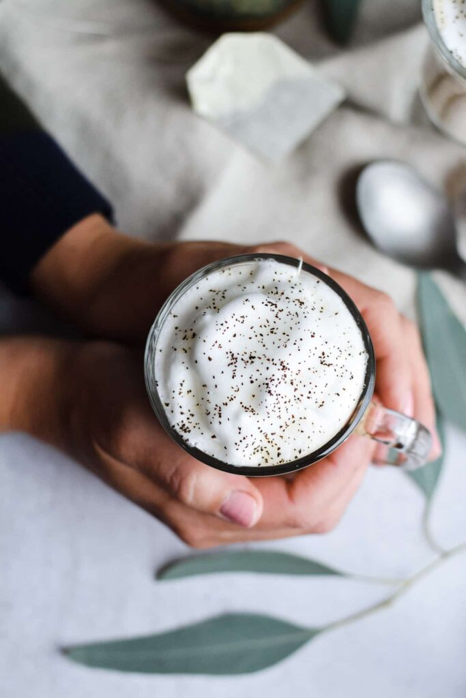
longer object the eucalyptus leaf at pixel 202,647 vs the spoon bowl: the eucalyptus leaf
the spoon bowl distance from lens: 0.468 m
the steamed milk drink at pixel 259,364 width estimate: 0.068 m
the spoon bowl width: 0.038 m
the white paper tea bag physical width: 0.051 m
